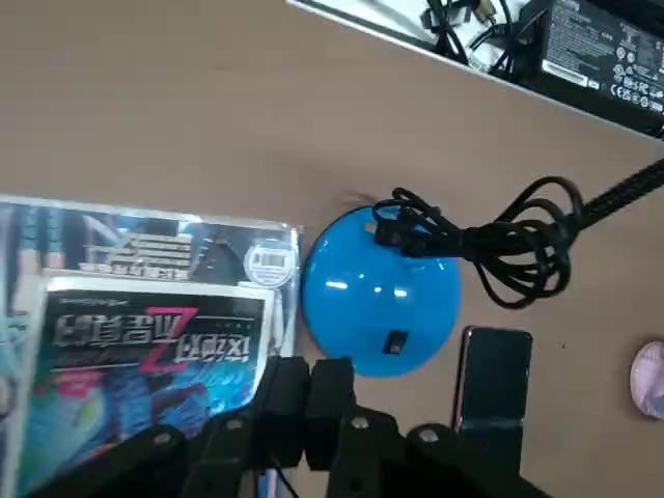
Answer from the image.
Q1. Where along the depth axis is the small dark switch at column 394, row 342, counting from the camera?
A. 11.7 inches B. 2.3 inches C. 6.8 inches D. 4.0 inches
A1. A

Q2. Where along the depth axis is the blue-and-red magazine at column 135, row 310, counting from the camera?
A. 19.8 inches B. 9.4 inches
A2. B

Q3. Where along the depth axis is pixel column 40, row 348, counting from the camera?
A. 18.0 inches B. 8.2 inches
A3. B

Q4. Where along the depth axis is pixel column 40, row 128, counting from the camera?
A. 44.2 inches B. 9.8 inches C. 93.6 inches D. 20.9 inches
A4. B

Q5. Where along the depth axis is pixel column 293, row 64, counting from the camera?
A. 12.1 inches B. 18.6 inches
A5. A

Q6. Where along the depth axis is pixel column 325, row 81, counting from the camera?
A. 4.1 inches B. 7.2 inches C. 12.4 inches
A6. C

